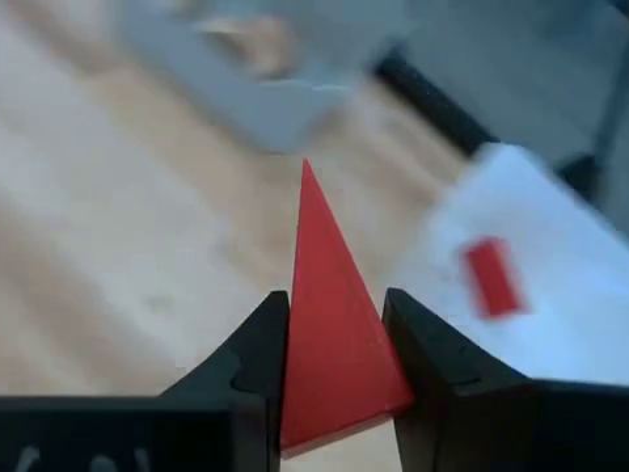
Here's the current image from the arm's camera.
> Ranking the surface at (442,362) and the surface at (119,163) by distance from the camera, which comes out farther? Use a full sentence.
Measured from the camera, the farther of the surface at (442,362) and the surface at (119,163) is the surface at (119,163).
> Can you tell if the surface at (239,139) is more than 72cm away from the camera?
No
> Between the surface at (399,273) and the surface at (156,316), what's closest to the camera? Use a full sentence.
Out of the surface at (399,273) and the surface at (156,316), closest to the camera is the surface at (156,316).
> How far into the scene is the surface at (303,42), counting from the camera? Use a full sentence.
The estimated depth of the surface at (303,42) from the camera is 39.4cm.
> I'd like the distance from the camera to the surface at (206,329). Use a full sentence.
Seen from the camera, the surface at (206,329) lies at a depth of 25.4cm.
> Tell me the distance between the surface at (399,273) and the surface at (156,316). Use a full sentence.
The Euclidean distance from the surface at (399,273) to the surface at (156,316) measures 17.6cm.
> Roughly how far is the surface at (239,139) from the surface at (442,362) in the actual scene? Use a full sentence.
Measured point to point, the surface at (239,139) and the surface at (442,362) are 28.8cm apart.
